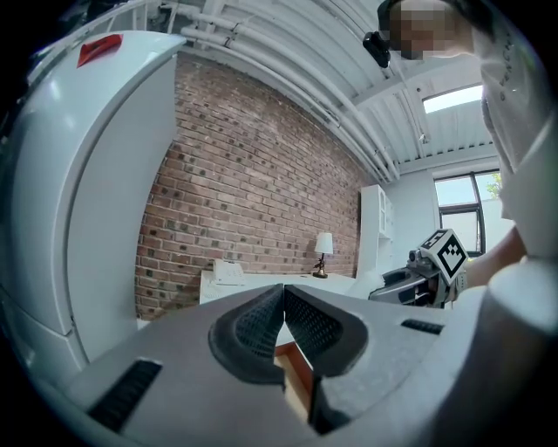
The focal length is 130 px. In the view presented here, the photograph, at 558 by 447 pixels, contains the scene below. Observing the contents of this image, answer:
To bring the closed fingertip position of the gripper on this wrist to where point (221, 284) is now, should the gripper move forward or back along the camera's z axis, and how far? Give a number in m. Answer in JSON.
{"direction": "forward", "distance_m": 0.423}

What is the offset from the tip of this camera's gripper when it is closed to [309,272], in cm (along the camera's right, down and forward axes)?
(25.7, 41.5, 104.0)

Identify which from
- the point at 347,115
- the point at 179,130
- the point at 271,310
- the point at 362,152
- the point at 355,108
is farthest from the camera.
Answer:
the point at 362,152

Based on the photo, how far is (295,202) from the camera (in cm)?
109.8

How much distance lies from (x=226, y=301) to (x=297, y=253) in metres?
1.05

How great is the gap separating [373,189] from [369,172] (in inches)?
35.87

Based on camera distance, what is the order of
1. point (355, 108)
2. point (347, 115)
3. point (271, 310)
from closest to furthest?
point (271, 310)
point (355, 108)
point (347, 115)

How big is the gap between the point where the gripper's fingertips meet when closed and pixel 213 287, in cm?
52.5

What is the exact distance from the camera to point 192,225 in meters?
0.68

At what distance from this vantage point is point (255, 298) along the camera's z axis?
0.250ft

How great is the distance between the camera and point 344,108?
4.090 feet

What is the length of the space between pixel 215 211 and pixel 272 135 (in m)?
0.79

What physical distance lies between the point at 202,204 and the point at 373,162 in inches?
105.86

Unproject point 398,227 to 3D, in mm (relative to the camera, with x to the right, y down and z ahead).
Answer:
(2270, 107, 2043)

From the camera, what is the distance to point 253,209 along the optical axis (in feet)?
2.93

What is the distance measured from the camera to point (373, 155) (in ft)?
5.65

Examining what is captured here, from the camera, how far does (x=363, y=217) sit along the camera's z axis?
161.1 cm

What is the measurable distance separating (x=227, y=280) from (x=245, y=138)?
37.69 inches

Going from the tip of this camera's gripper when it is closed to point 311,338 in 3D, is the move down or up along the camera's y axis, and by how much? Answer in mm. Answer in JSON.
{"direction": "down", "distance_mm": 19}

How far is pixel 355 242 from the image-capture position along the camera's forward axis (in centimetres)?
164.0

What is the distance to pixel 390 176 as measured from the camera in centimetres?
212.2

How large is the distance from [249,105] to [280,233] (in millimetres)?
1131

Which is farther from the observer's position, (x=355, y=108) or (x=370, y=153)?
(x=370, y=153)

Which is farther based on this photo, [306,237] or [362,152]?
[362,152]

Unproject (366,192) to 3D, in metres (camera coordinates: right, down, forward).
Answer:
(1.199, -0.412, 1.639)

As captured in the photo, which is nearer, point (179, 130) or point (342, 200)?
point (179, 130)

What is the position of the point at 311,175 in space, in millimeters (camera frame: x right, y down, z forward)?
(300, -460, 1235)
